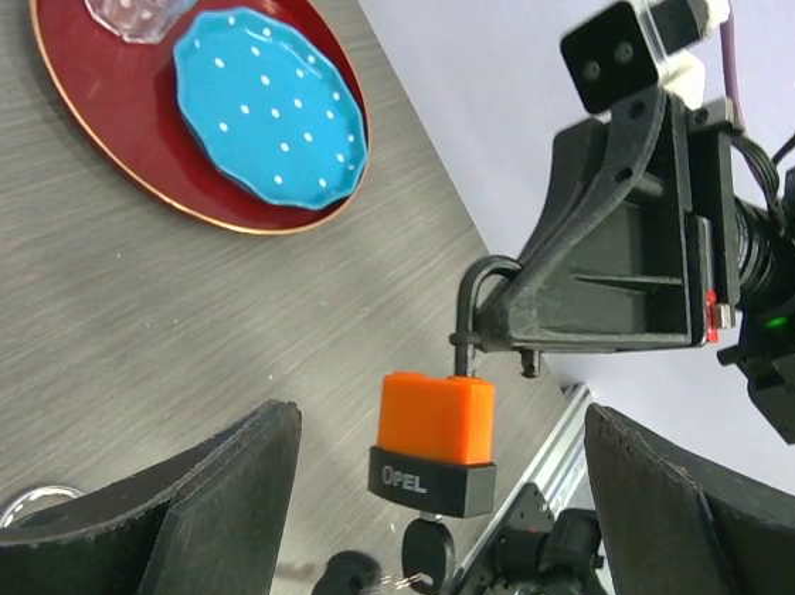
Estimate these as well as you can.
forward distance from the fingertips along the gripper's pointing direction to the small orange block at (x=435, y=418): 0.01 m
